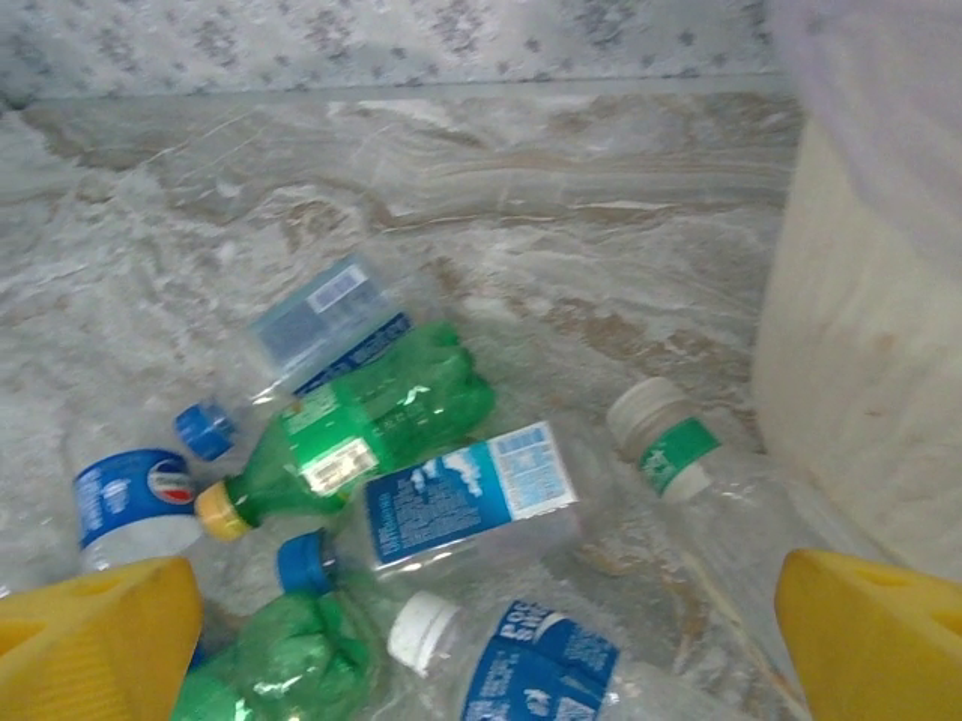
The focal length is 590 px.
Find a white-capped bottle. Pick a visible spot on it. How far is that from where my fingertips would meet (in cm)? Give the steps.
Where the fingertips would meet: pixel (489, 583), depth ≈ 9.3 cm
White-capped bottle: pixel (737, 511), depth ≈ 28.0 cm
Ahead = object depth - fingertip depth = 28.0 - 9.3 = 18.7 cm
Right of the fingertips ≈ 12.1 cm
Down from the fingertips ≈ 3.7 cm
Straight-line distance = sqrt(ahead^2 + right^2 + down^2) = sqrt(18.7^2 + 12.1^2 + 3.7^2) = 22.6 cm
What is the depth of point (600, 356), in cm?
33.7
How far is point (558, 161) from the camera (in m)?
0.42
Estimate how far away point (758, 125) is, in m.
0.39
